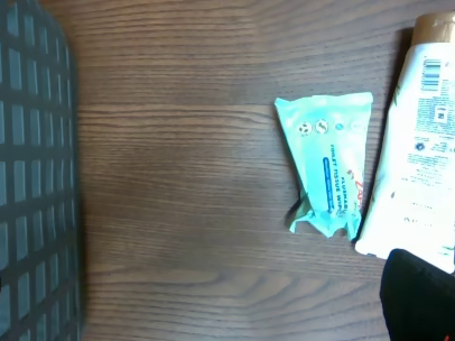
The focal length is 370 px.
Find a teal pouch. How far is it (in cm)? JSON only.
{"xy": [323, 120], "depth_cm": 31.5}
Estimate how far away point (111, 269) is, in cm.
37.1
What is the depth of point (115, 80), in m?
0.375
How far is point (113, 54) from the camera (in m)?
0.376
